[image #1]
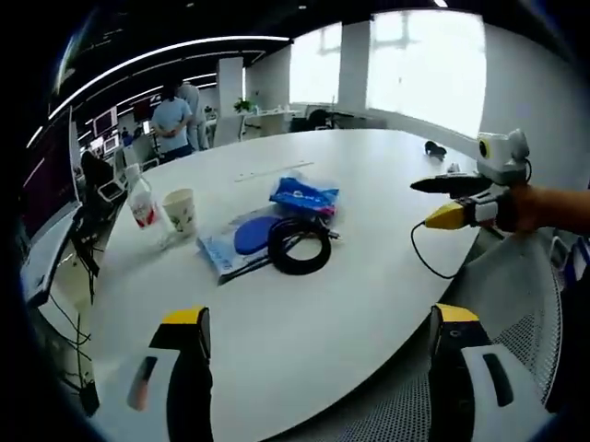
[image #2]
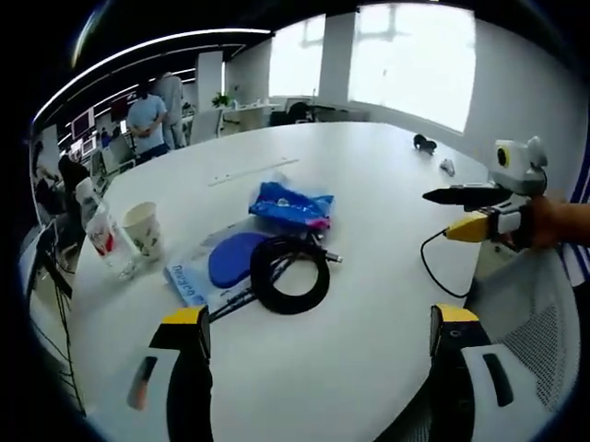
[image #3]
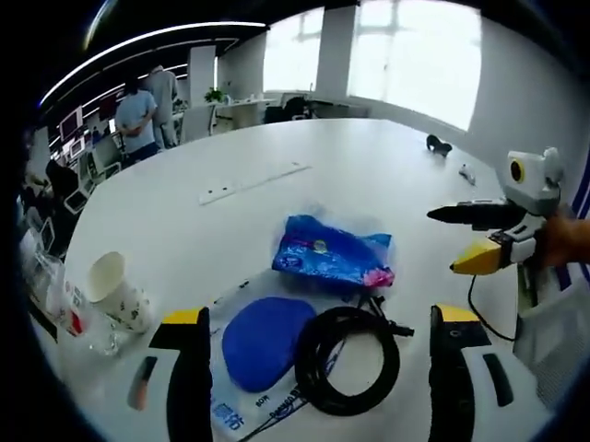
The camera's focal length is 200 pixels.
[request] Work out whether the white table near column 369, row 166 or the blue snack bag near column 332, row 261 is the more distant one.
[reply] the white table
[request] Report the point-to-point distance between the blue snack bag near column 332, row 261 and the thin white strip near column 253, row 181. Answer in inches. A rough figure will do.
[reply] 11 in
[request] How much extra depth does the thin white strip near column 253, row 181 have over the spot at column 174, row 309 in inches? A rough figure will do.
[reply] 9 in
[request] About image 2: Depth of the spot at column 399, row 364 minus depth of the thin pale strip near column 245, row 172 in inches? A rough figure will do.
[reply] -14 in
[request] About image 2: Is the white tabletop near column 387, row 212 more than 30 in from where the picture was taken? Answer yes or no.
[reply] no
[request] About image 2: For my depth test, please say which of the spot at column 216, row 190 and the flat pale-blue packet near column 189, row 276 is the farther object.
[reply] the spot at column 216, row 190
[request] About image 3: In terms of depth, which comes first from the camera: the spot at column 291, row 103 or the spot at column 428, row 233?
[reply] the spot at column 428, row 233
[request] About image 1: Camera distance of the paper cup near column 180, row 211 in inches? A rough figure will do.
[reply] 12 in
